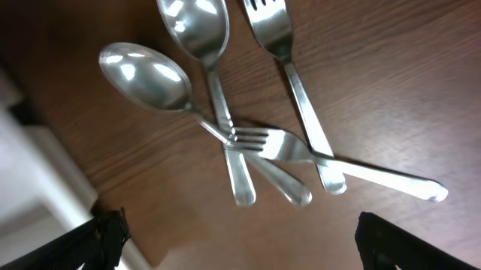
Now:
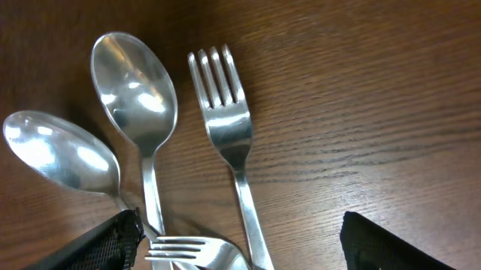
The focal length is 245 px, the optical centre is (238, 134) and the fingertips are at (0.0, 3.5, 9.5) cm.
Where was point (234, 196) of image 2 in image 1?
[287, 89]
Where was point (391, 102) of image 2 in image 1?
out of view
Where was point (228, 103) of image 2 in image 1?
[269, 2]
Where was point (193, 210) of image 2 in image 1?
[254, 110]
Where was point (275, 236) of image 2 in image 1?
[328, 119]
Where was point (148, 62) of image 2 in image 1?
out of view
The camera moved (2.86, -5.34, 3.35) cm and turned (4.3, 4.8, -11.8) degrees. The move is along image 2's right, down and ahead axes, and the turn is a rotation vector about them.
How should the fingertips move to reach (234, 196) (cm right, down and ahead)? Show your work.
In image 1: (287, 89)
Lens distortion: small
With the camera's turn undone = (287, 89) rotated by (-4.3, -4.8, 11.8) degrees = (272, 117)
Parallax in y = 117 - 196 = -79 px
Pixels from centre = 117 - 134 = -17 px
Depth = (focal length × move down - pixels from centre × move ahead) / parallax = (245 × (-5.34) - (-17) × 3.35) / (-79) = (-1308.3 - (-56.95)) / (-79) = -1251.35 / (-79) = 15.8 cm
Right of the camera = (x - centre x) × depth / focal length = (234 - 238) × 15.8 / 245 = -0.3 cm
Down from the camera = (y - centre y) × depth / focal length = (196 - 134) × 15.8 / 245 = 4.0 cm
Offset = (right, down, depth) - fingertips = (-0.3, 4.0, 15.8) - (0.0, 3.5, 9.5) = (-0.3, 0.5, 6.3) cm
Would the fingertips close on that exact spot? no
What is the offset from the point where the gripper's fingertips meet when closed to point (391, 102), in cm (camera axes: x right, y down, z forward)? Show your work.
In image 1: out of view, so can't triangulate
Depth ≈ 14.0 cm
Right of the camera = (x - centre x) × depth / focal length = (391 - 238) × 14.0 / 245 = 8.7 cm
Down from the camera = (y - centre y) × depth / focal length = (102 - 134) × 14.0 / 245 = -1.8 cm
Offset = (right, down, depth) - fingertips = (8.7, -1.8, 14.0) - (0.0, 3.5, 9.5) = (8.7, -5.3, 4.5) cm
Would the fingertips close on that exact spot? no
